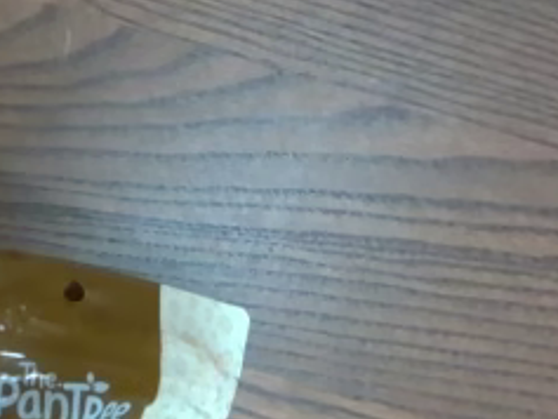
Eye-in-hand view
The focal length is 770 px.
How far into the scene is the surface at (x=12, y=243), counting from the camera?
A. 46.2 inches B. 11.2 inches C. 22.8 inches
B.
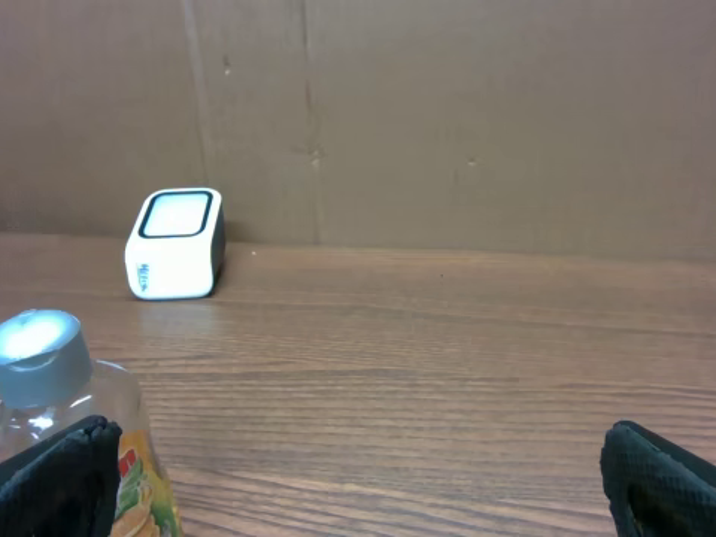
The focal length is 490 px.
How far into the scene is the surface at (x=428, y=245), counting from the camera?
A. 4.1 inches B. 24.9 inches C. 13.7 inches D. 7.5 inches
B.
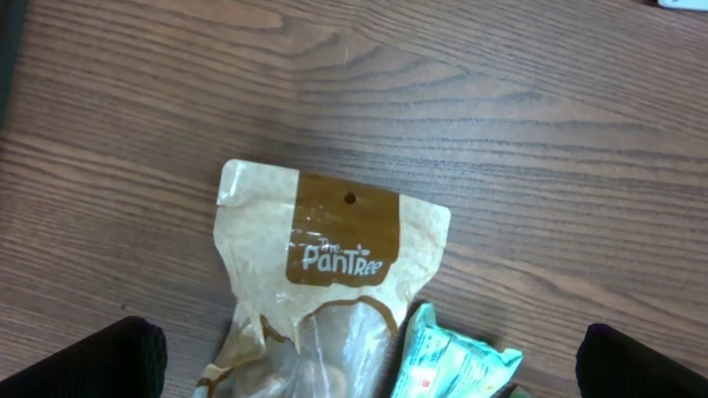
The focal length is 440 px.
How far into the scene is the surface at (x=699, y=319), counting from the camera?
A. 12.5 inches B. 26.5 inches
A.
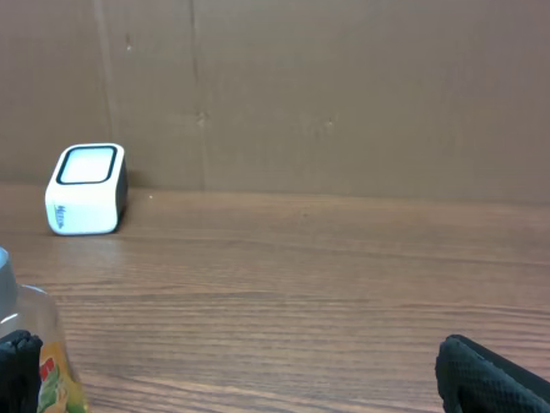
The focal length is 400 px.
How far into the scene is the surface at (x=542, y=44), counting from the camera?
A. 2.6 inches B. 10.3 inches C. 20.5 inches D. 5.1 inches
C.
